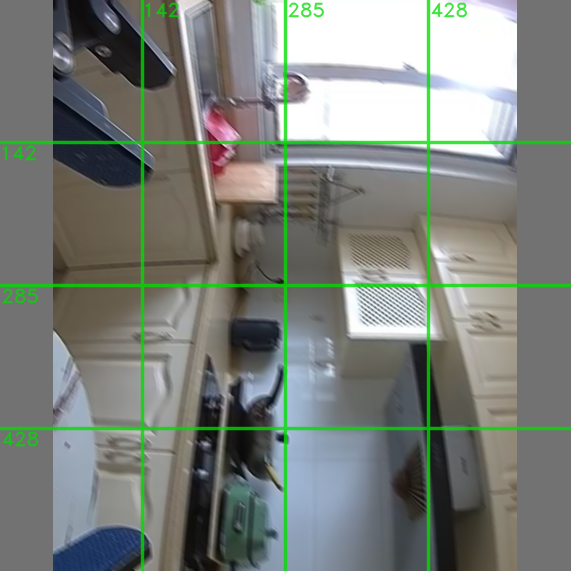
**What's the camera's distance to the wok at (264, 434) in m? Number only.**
1.34

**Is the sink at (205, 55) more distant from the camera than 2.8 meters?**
No.

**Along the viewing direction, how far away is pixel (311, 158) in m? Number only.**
2.02

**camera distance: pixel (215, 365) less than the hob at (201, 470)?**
No.

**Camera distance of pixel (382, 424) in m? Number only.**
1.80

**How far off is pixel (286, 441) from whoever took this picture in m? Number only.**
1.56

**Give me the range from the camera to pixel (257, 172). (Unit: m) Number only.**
1.75

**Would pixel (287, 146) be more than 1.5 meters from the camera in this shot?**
Yes.

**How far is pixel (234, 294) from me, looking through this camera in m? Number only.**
2.13

